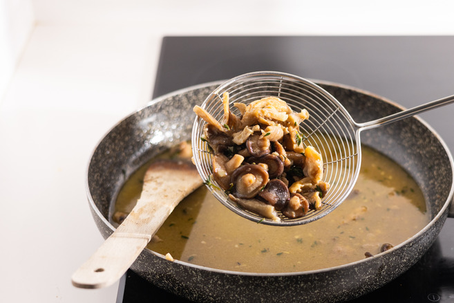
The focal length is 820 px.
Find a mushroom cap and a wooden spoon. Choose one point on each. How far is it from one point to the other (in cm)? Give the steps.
Mushroom cap: pixel (271, 164), depth ≈ 61.5 cm
Wooden spoon: pixel (139, 223), depth ≈ 60.7 cm
Gap in the image plane ≈ 10.7 cm
Depth gap = 61.5 - 60.7 = 0.8 cm
Distance = √(gap in the image plane² + depth gap²) = √(10.7² + 0.8²) = 10.7 cm
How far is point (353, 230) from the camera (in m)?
0.663
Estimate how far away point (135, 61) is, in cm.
89.5
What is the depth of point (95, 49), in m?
0.922
